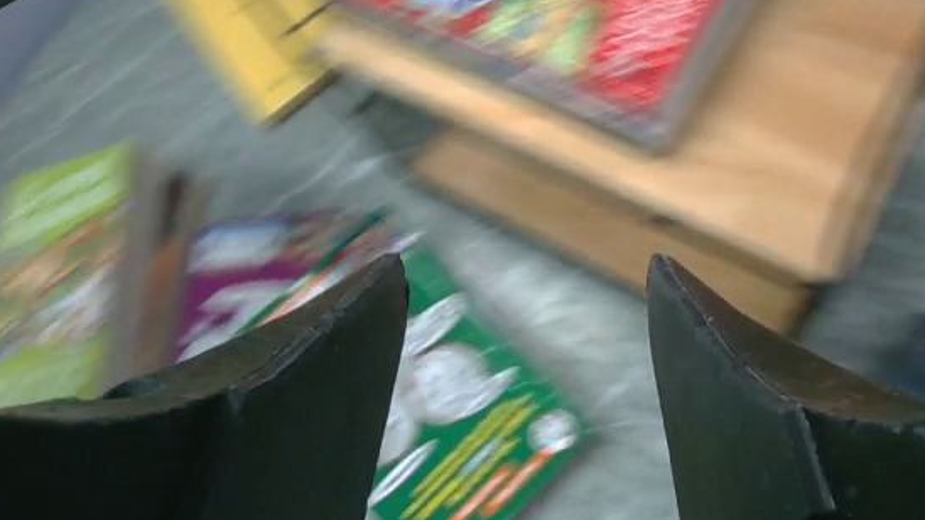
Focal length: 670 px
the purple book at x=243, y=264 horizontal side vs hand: Left
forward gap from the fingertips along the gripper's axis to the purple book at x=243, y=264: 6.9in
